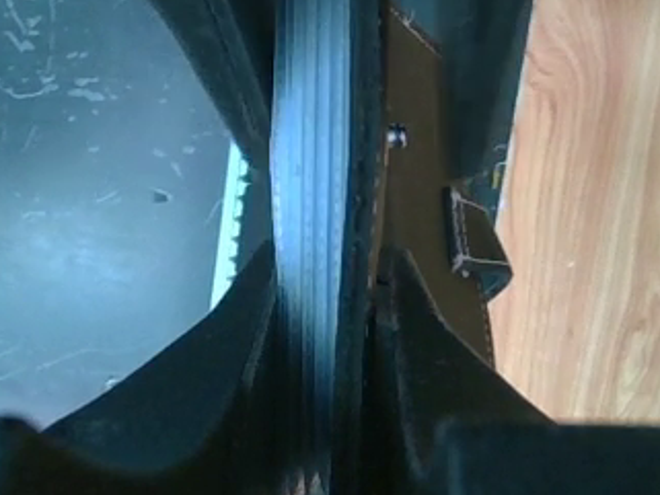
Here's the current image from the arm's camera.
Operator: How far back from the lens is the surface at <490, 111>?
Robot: 0.130 m
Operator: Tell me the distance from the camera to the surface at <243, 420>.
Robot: 0.078 m
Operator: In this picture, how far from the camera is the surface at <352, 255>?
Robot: 0.106 m
